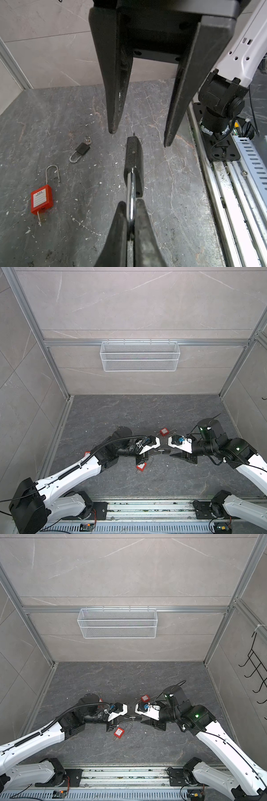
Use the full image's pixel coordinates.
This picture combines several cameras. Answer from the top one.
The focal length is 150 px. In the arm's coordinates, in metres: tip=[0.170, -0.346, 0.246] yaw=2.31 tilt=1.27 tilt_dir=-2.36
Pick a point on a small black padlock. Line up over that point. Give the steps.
Small black padlock: at (82, 149)
Spot straight below the gripper: (129, 213)
Offset right in the image ≈ -0.164 m
Offset up in the image ≈ 0.230 m
Image right, in the arm's axes = (cos(yaw), sin(yaw)) = (cos(2.31), sin(2.31)) = (-0.674, 0.739)
Image up, in the arm's axes = (-sin(yaw), cos(yaw)) = (-0.739, -0.674)
Move = offset right * image right + offset up * image up = -0.164 * (-0.674, 0.739) + 0.230 * (-0.739, -0.674) = (-0.059, -0.276) m
New position = tip + move = (0.170, -0.346) + (-0.059, -0.276) = (0.111, -0.622) m
Length of the move = sqrt((-0.059)^2 + (-0.276)^2) = 0.282 m
Lined up already (within 0.02 m)? 0.282 >= 0.02, so no
